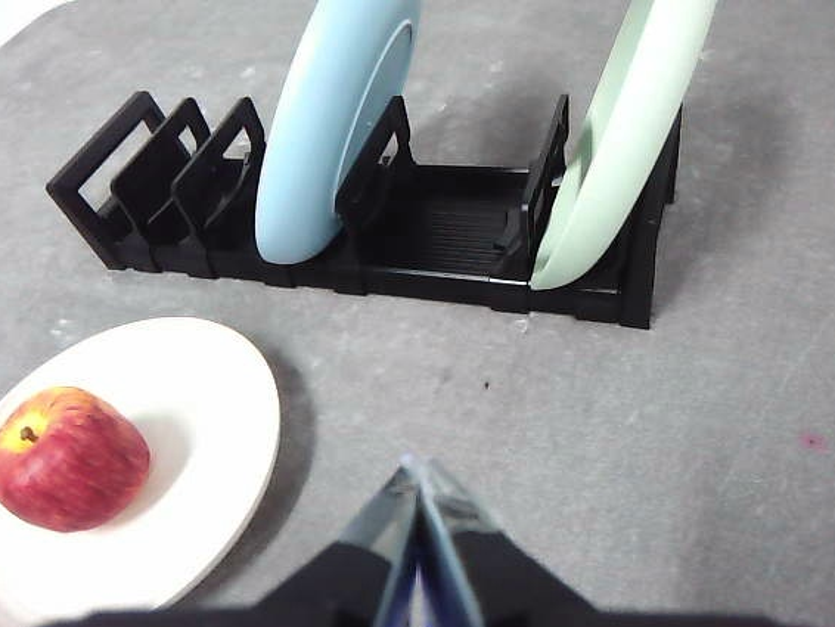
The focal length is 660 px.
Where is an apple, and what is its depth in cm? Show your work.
Position in the image: (65, 458)
Opposite edges: (11, 415), (120, 512)
Apparent span = √((120 − 11)² + (512 − 415)²) = 146 px
True span ≈ 7.4 cm
Depth = focal length × true span / apparent span = 660 × 7.4 / 146 = 33.5 cm
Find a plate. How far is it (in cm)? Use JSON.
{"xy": [188, 399], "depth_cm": 41.1}
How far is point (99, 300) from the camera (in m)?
0.50
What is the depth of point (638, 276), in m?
0.35
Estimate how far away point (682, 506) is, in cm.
30.7
